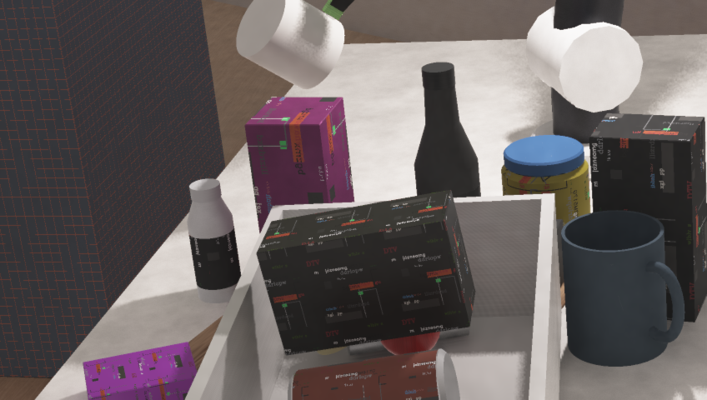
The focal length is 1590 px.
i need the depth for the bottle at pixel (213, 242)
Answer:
1.55 meters
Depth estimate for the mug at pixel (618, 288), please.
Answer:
1.35 meters
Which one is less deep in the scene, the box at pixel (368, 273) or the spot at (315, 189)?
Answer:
the box at pixel (368, 273)
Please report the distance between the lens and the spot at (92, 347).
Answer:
1.52 meters
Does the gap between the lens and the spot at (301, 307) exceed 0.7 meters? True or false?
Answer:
true
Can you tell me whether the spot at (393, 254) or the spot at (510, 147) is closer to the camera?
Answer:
the spot at (393, 254)
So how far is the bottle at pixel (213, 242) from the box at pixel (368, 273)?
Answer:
0.33 meters
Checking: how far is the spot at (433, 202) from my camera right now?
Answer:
1.28 meters
